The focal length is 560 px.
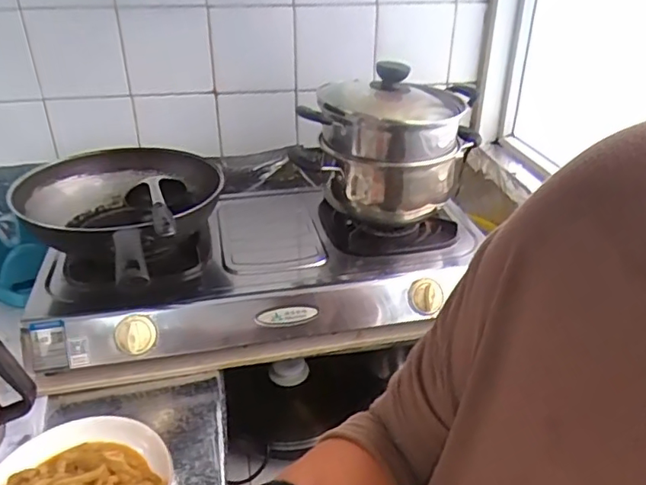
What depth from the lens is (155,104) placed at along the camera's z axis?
3.377 ft

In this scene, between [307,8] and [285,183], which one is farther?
[285,183]

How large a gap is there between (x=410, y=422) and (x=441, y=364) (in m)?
0.047

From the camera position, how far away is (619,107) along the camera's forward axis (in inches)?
39.63

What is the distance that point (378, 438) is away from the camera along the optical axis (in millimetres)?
356

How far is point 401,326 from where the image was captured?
83.8 cm

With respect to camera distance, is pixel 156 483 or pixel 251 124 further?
pixel 251 124

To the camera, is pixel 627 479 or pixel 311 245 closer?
pixel 627 479

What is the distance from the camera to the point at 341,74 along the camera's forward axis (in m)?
1.151

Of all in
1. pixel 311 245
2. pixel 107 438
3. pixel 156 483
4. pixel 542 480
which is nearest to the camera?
pixel 542 480

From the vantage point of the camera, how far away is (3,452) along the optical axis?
691 millimetres

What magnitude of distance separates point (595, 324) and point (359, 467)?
0.183 m

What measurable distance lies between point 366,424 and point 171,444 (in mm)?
420

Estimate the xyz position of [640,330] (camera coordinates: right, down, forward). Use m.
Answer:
(0.113, 0.031, 0.199)

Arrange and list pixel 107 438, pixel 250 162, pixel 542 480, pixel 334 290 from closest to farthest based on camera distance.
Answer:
pixel 542 480 → pixel 107 438 → pixel 334 290 → pixel 250 162

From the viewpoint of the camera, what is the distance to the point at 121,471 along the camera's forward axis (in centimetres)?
63.4

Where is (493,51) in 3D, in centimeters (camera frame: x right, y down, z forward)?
(31.9, -35.7, 104.3)

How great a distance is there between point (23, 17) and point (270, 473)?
920 millimetres

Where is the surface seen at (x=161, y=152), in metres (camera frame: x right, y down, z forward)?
(-0.276, -0.153, 0.953)

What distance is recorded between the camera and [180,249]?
0.831 m

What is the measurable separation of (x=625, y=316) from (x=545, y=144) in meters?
0.945

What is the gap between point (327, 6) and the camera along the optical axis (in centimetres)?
104.6

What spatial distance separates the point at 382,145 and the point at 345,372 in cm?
52.1
